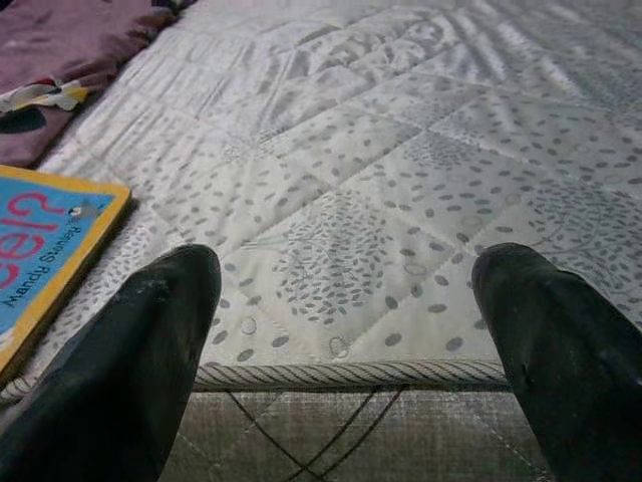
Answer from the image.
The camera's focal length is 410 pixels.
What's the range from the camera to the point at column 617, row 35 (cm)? About 40.9 cm.
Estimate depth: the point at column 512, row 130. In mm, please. About 300 mm.
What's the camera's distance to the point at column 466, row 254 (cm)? About 21.5 cm.
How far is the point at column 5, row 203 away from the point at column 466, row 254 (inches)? About 11.9 in.
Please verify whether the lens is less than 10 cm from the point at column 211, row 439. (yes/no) No.
